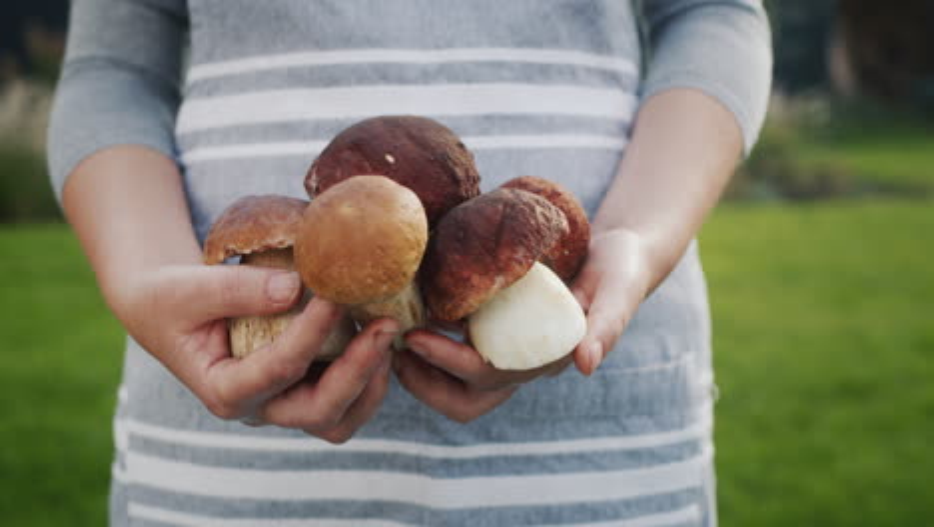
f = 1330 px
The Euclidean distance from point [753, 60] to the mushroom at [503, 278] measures 28.0cm.
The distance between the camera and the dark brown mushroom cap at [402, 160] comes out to 72.4cm.
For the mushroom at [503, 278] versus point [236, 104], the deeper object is point [236, 104].
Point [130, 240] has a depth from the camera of 79.6cm.
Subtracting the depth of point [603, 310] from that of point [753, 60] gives 16.9cm.
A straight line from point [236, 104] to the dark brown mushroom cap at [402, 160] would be 16.2cm long.
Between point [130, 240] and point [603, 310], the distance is 28.9cm.
